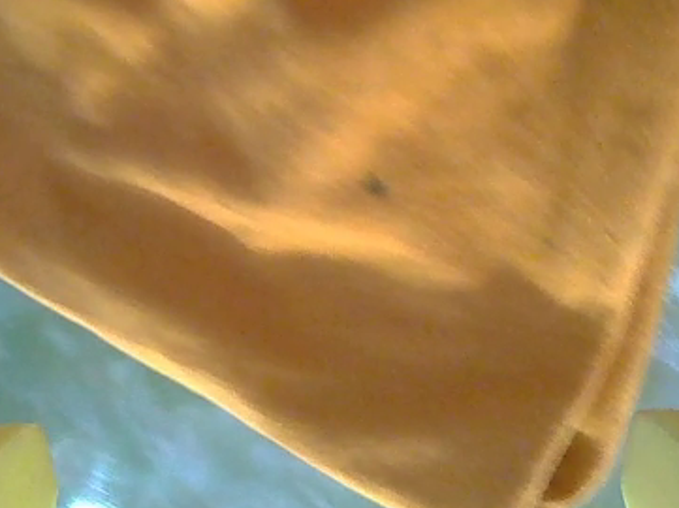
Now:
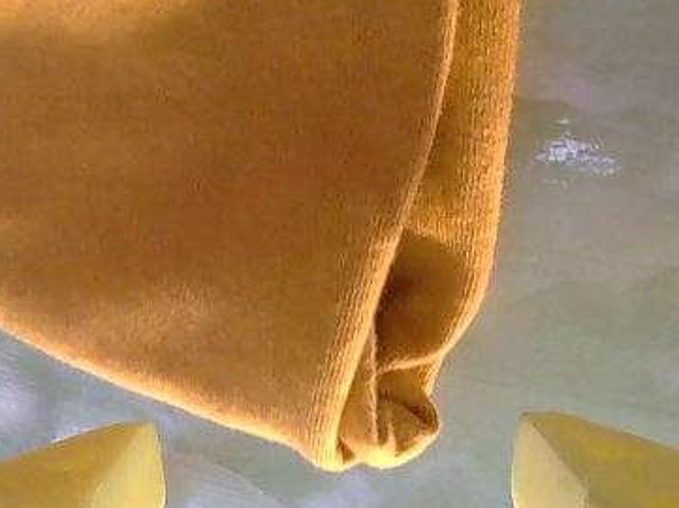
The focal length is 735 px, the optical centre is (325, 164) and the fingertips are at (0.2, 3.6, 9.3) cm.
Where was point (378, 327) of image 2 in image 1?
[549, 480]
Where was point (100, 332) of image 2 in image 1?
[356, 454]
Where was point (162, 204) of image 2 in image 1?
[419, 384]
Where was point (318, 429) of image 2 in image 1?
out of view
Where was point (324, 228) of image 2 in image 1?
[528, 417]
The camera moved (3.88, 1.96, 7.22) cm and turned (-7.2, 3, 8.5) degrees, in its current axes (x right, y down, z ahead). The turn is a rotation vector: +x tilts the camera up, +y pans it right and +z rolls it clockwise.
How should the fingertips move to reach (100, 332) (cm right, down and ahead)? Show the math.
Same point in image 1: (356, 454)
Lens distortion: small
With the camera's turn undone = (356, 454) rotated by (7.2, -3, -8.5) degrees = (351, 347)
Parallax in x = 351 - 100 = 251 px
Pixels from centre = 351 - 325 = 26 px
Depth = (focal length · move right - pixels from centre · move ahead) / parallax = (735 · 3.88 - 26 · 7.22) / 251 = (2851.8 - 187.72) / 251 = 2664.08 / 251 = 10.6 cm
Right of the camera = (x - centre x) · depth / focal length = (100 - 325) · 10.6 / 735 = -3.2 cm
Down from the camera = (y - centre y) · depth / focal length = (332 - 164) · 10.6 / 735 = 2.4 cm
From the fingertips = (right, down, depth) - fingertips = (-3.2, 2.4, 10.6) - (0.2, 3.6, 9.3) = (-3.4, -1.2, 1.3) cm
Would the fingertips close on that exact spot? no
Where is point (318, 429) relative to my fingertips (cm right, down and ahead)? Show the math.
Same point in image 1: out of view, so can't triangulate
Depth by eye ≈ 10.2 cm
Right of the camera = (x - centre x) · depth / focal length = (318 - 325) · 10.2 / 735 = -0.1 cm
Down from the camera = (y - centre y) · depth / focal length = (429 - 164) · 10.2 / 735 = 3.7 cm
From the fingertips = (right, down, depth) - fingertips = (-0.1, 3.7, 10.2) - (0.2, 3.6, 9.3) = (-0.3, 0.1, 0.9) cm
Would the fingertips close on that exact spot? maybe
